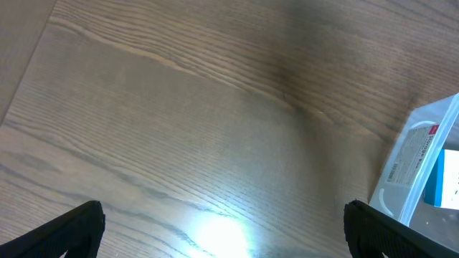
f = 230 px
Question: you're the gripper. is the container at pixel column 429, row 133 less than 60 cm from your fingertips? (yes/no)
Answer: yes

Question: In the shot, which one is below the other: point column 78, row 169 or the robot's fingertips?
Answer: the robot's fingertips

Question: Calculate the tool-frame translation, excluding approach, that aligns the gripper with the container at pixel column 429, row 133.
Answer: right: 23.4 cm, down: 5.2 cm

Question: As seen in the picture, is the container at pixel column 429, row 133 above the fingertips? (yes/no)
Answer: yes

